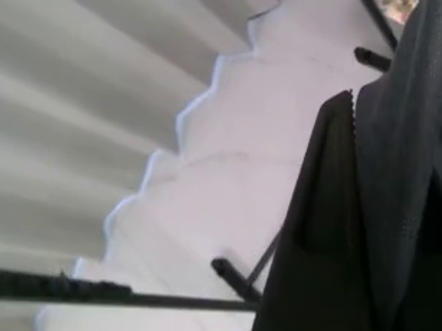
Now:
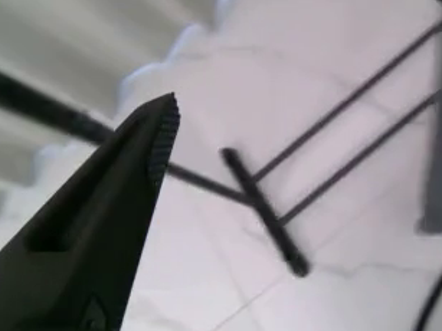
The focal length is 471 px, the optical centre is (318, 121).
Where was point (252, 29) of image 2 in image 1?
[213, 139]
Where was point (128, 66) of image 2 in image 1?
[109, 207]
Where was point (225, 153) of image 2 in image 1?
[216, 264]
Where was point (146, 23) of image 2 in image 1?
[113, 162]
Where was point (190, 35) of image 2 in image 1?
[156, 160]
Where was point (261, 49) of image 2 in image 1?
[226, 155]
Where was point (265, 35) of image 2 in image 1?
[226, 141]
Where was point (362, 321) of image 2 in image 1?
out of view
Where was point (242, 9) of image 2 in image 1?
[200, 122]
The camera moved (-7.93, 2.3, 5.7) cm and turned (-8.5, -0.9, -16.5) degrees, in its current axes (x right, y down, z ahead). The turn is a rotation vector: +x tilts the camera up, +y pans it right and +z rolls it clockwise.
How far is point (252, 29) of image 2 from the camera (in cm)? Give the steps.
In image 1: (213, 139)
Lens distortion: small
With the camera's turn undone = (213, 139) rotated by (8.5, 0.9, 16.5) degrees = (229, 40)
Disparity in x = 229 - 252 = -23 px
Pixels from centre = 229 - 318 = -89 px
Depth = (focal length * move right - pixels from centre * move ahead) / disparity = (471 * (-7.93) - (-89) * 5.7) / (-23) = (-3735.03 - (-507.3)) / (-23) = -3227.73 / (-23) = 140.3 cm
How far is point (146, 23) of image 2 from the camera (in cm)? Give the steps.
In image 1: (113, 162)
Lens distortion: small
With the camera's turn undone = (113, 162) rotated by (8.5, 0.9, 16.5) degrees = (127, 34)
Disparity in x = 127 - 146 = -19 px
Pixels from centre = 127 - 318 = -191 px
Depth = (focal length * move right - pixels from centre * move ahead) / disparity = (471 * (-7.93) - (-191) * 5.7) / (-19) = (-3735.03 - (-1088.7)) / (-19) = -2646.33 / (-19) = 139.3 cm
